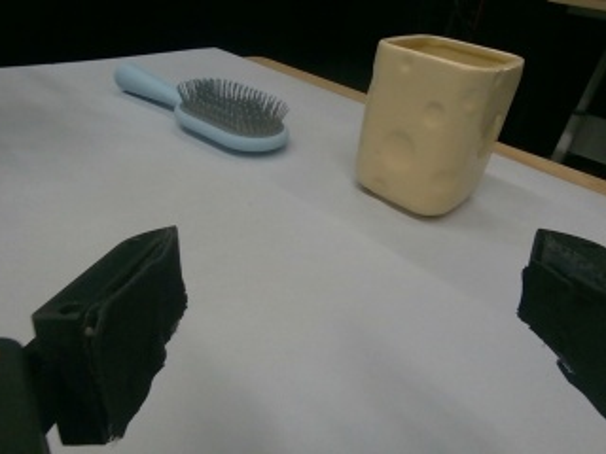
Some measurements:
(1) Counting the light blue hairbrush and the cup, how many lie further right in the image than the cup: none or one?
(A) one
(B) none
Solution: (B) none
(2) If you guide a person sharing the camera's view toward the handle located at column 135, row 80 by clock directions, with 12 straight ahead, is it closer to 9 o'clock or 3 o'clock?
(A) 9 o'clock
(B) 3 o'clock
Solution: (A) 9 o'clock
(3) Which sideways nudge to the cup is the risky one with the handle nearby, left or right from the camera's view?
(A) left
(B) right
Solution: (A) left
